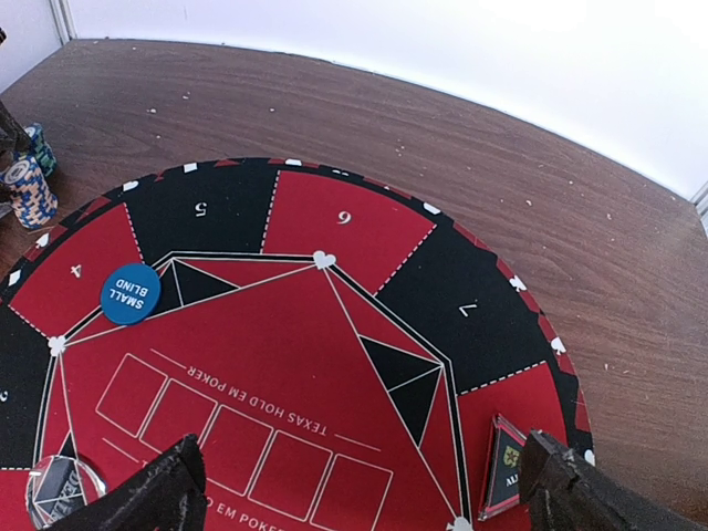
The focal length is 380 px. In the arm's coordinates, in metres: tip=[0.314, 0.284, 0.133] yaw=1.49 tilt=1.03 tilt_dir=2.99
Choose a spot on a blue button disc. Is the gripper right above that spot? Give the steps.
Blue button disc: at (131, 290)
Spot straight below the gripper: (342, 478)
Error right in the image ~ -0.151 m
Error up in the image ~ 0.109 m
Image right, in the arm's axes = (cos(yaw), sin(yaw)) = (cos(1.49), sin(1.49)) = (0.081, 0.997)
Image up, in the arm's axes = (-sin(yaw), cos(yaw)) = (-0.997, 0.081)
Move = error right * image right + error up * image up = -0.151 * (0.081, 0.997) + 0.109 * (-0.997, 0.081) = (-0.121, -0.142) m
New position = tip + move = (0.314, 0.284) + (-0.121, -0.142) = (0.193, 0.142) m
Length of the move = sqrt((-0.121)**2 + (-0.142)**2) = 0.187 m
Lined up (within 0.02 m)? 0.187 >= 0.02, so no
